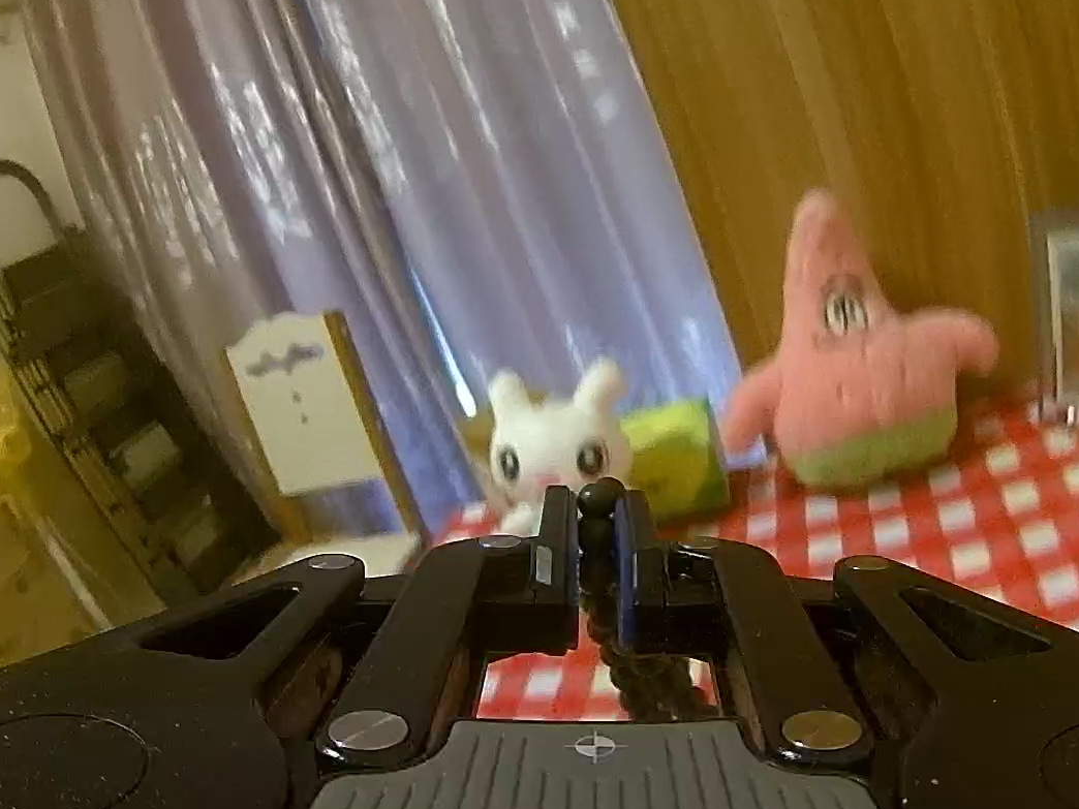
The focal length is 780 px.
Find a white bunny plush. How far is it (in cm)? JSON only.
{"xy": [546, 444], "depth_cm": 63.8}
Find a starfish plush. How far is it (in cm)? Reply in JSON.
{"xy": [856, 393], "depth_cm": 58.9}
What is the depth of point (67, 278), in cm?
198.6
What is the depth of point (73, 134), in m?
1.972
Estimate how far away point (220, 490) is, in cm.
224.0
